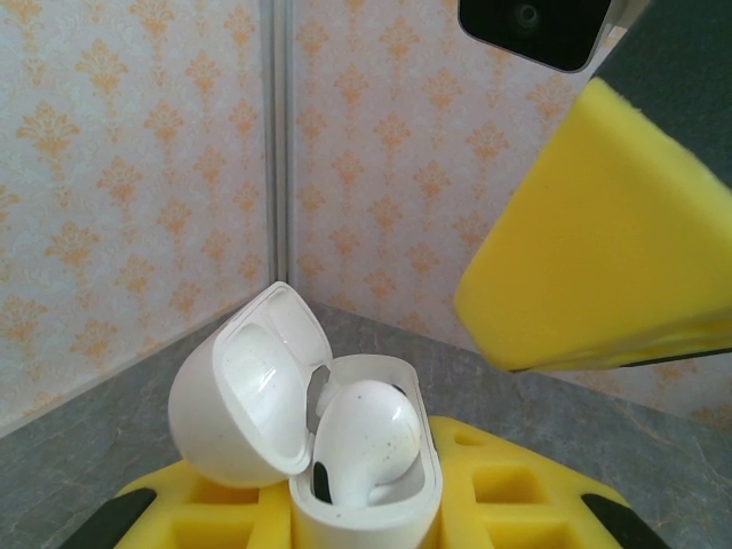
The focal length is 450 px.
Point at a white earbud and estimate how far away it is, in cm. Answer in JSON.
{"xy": [370, 431], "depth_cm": 6.2}
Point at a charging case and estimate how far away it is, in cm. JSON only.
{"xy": [237, 405], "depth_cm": 5.3}
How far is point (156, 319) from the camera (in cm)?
63.4
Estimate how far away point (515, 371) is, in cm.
6.9
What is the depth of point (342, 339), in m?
0.653
